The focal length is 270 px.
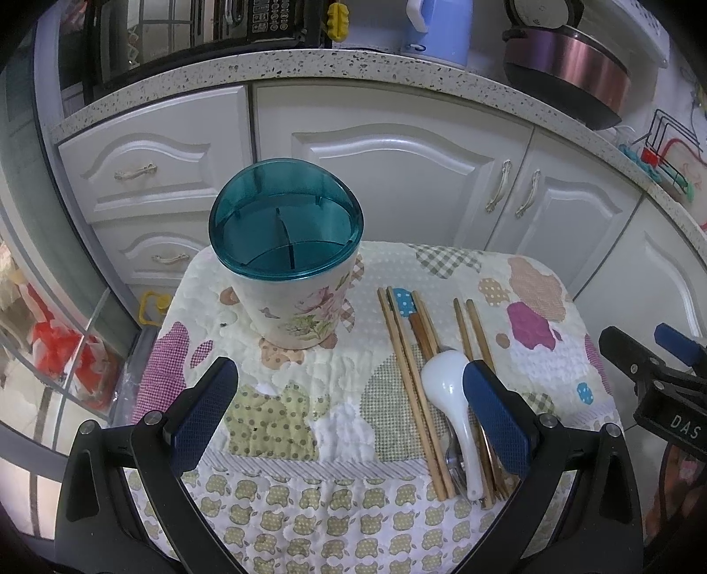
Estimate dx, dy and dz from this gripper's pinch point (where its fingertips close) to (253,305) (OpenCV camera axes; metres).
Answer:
(-0.073, -0.022, 0.070)

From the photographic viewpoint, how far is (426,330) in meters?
0.280

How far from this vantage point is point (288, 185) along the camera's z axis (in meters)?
0.235

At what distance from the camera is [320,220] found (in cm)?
24.2

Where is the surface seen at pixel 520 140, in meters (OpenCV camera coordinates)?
(0.278, -0.241, 0.330)

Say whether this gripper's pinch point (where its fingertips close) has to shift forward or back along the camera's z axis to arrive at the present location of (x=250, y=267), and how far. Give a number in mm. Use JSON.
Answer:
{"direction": "forward", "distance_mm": 40}

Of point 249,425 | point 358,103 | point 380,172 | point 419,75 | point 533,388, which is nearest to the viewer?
point 249,425

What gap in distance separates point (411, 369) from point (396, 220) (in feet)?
0.959

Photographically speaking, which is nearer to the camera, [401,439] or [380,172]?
[401,439]

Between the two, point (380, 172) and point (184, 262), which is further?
point (184, 262)

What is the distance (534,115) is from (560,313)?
0.303 meters

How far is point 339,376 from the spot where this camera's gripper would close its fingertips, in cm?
12.3

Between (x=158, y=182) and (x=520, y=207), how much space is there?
0.657 meters

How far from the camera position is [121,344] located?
60.5 cm

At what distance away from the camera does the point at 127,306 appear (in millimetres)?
606

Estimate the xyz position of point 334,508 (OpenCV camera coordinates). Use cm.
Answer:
(-1.2, 17.2, 16.1)

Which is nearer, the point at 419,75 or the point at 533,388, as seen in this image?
the point at 533,388

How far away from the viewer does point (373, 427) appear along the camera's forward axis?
0.213 metres

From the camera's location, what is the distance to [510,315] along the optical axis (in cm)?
31.0

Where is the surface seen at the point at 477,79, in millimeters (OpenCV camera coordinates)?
(170, -279, 253)

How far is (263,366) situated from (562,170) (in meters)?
0.571

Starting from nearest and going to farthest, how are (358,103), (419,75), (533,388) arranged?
(533,388) → (419,75) → (358,103)

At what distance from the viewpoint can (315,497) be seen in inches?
6.57

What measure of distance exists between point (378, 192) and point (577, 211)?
446mm

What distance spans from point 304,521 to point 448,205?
48.1 cm

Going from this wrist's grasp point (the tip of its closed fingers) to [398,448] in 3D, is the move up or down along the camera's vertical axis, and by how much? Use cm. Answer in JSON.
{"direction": "down", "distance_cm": 10.1}

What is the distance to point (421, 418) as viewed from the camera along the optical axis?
220 millimetres
